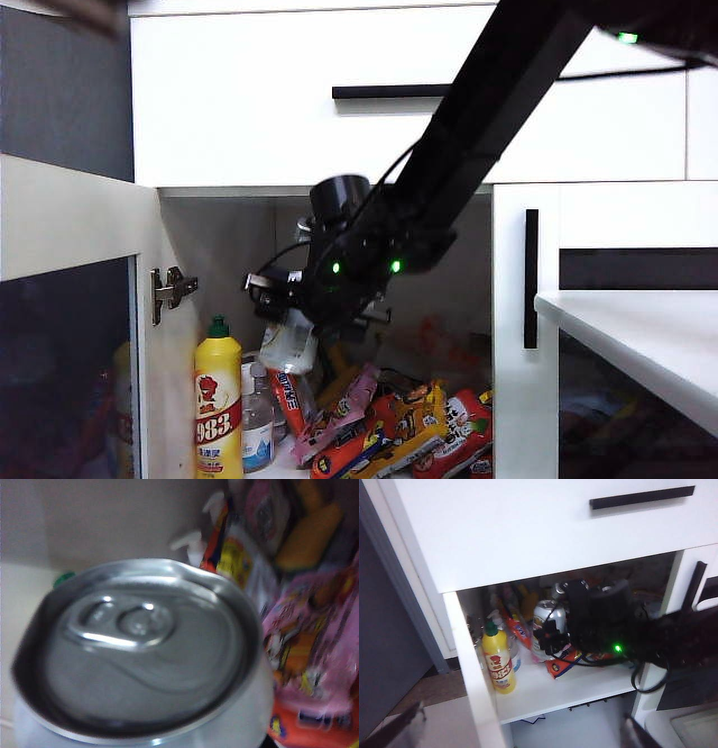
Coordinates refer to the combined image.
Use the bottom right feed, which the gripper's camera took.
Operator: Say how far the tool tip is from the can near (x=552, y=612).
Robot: 0.362m
